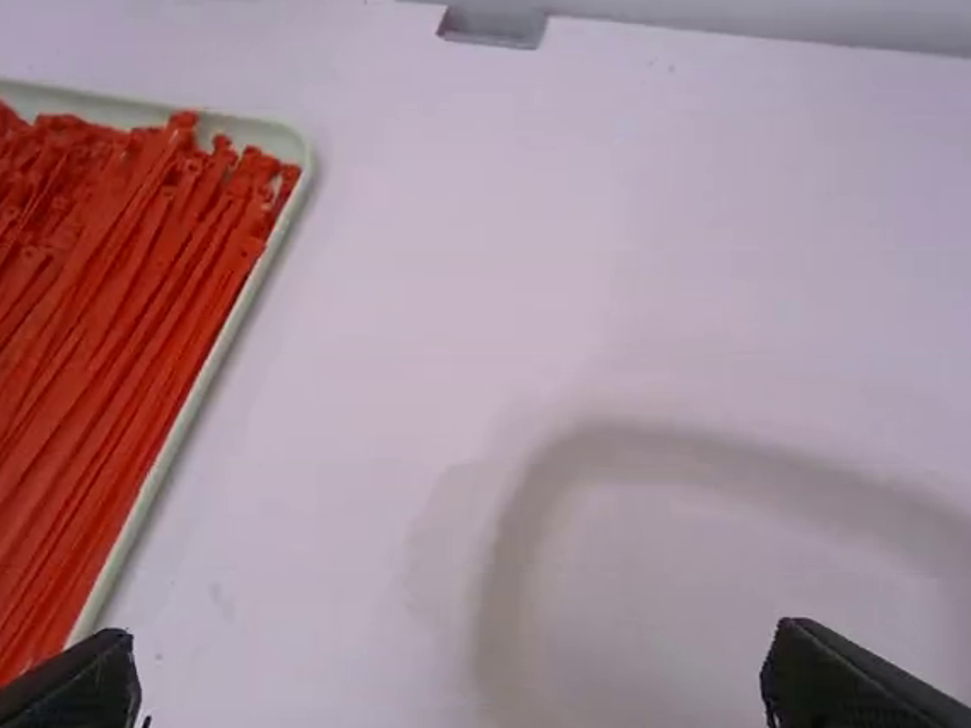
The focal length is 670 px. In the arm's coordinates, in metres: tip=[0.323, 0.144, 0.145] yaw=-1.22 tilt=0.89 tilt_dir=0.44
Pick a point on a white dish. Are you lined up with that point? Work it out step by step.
White dish: pixel (722, 510)
Spot straight below the gripper: (508, 698)
Offset right in the image ~ 0.091 m
Offset up in the image ~ 0.070 m
Image right, in the arm's axes = (cos(yaw), sin(yaw)) = (cos(-1.22), sin(-1.22)) = (0.344, -0.939)
Image up, in the arm's axes = (-sin(yaw), cos(yaw)) = (0.939, 0.344)
Move = offset right * image right + offset up * image up = 0.091 * (0.344, -0.939) + 0.070 * (0.939, 0.344) = (0.097, -0.061) m
Goal = tip + move = (0.323, 0.144) + (0.097, -0.061) = (0.420, 0.083) m
Distance to move = sqrt(0.097**2 + (-0.061)**2) = 0.115 m
Lined up (within 0.02 m)? 0.115 >= 0.02, so no
